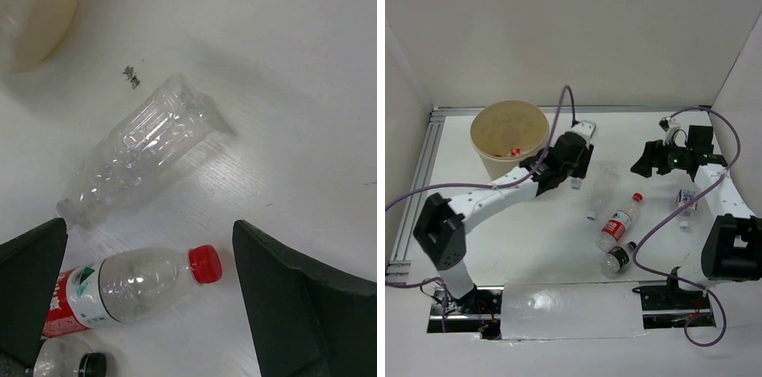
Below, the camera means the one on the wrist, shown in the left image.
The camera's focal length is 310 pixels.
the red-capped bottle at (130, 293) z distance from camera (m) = 0.28
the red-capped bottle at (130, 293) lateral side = left
